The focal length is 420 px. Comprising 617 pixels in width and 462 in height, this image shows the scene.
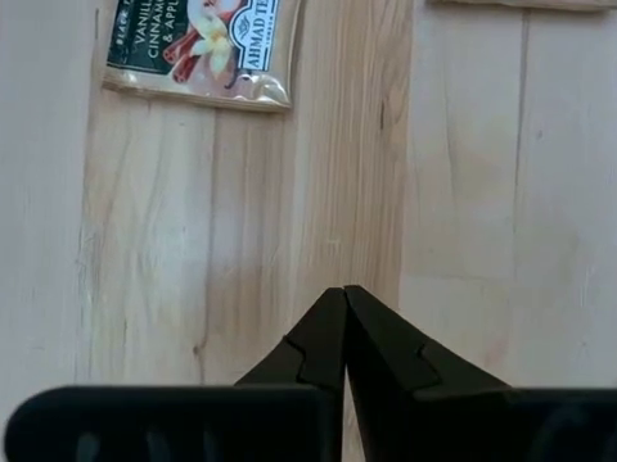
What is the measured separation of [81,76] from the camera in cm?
17.2

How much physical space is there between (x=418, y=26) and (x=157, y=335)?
0.164 metres

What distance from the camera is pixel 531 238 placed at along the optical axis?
16.4 cm

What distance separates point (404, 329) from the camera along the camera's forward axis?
7.9 cm

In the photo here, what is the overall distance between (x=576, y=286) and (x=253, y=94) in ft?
0.488

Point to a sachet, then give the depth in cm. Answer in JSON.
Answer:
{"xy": [197, 46], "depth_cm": 16.7}

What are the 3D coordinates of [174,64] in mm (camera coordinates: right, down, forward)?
(-54, -67, 168)

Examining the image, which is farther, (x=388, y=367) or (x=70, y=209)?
(x=70, y=209)

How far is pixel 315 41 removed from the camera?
169 millimetres

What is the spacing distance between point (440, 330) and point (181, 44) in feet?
0.505

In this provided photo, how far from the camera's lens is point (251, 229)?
168mm

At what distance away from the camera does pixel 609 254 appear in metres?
0.163

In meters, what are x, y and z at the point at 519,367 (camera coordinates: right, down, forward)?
(0.083, 0.054, 0.162)

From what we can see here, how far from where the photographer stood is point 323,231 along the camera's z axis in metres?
0.167

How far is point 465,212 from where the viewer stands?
0.165 meters

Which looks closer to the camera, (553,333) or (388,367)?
(388,367)

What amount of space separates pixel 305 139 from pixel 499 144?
7.7 cm

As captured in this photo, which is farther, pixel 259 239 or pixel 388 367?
pixel 259 239
